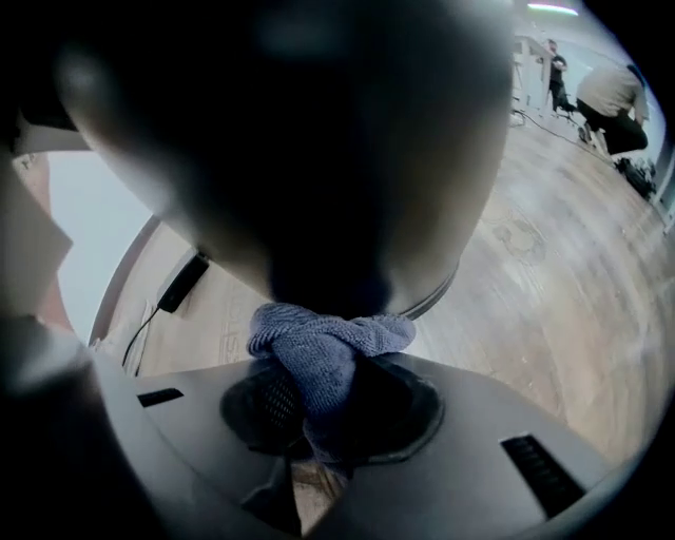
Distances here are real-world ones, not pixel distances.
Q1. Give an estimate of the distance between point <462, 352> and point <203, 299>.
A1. 0.303 m.

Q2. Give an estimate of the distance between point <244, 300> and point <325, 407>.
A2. 0.146 m.

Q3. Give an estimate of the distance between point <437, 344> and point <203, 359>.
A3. 0.238 m.

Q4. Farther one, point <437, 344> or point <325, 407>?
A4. Point <437, 344>.

